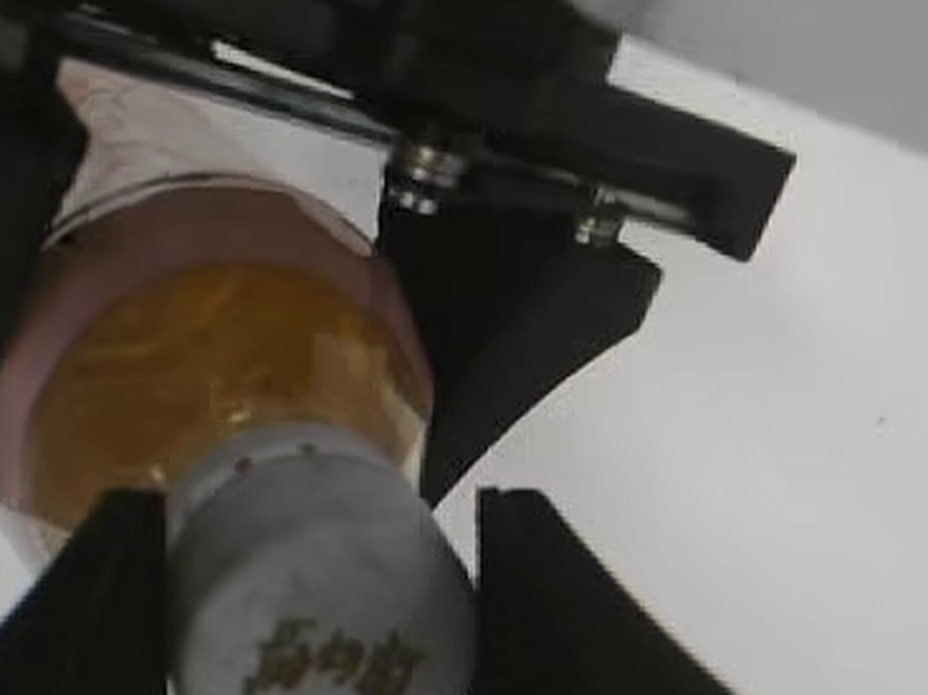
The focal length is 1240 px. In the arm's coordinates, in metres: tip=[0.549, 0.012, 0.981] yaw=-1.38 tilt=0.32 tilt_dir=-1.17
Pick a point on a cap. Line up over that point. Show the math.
Cap: at (322, 635)
Going straight down, the gripper lands at: (325, 590)
Error right in the image ≈ -0.004 m
Error up in the image ≈ 0.004 m
Image right, in the arm's axes = (cos(yaw), sin(yaw)) = (cos(-1.38), sin(-1.38)) = (0.190, -0.982)
Image up, in the arm's axes = (-sin(yaw), cos(yaw)) = (0.982, 0.190)
Move = error right * image right + error up * image up = -0.004 * (0.190, -0.982) + 0.004 * (0.982, 0.190) = (0.003, 0.005) m
Target = tip + move = (0.549, 0.012) + (0.003, 0.005) = (0.552, 0.017) m
Distance to move = sqrt(0.003^2 + 0.005^2) = 0.006 m
Already lined up (within 0.02 m)? 0.006 < 0.02, so yes
